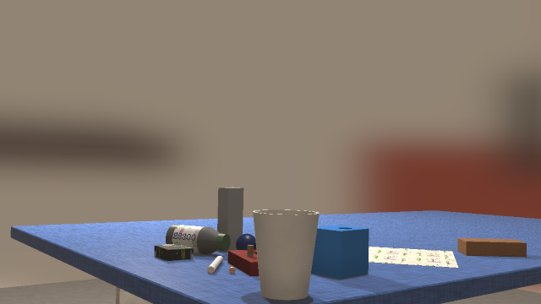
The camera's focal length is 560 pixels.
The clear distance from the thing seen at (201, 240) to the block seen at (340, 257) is 19.8 centimetres.
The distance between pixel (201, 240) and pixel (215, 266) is 16.3 centimetres.
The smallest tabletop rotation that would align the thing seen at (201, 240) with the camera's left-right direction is 26°.
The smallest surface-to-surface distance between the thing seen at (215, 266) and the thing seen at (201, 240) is 3.7 centimetres.
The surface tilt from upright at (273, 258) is 7°.
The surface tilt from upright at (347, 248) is 0°.
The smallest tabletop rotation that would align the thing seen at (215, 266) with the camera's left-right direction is 88°.
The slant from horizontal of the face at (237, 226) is 90°.
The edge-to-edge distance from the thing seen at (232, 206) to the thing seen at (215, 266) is 9.6 centimetres.
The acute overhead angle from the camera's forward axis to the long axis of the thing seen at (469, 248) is 88°.
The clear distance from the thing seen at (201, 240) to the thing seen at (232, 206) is 2.0 centimetres.
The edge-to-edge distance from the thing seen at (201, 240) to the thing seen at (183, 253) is 0.6 centimetres.
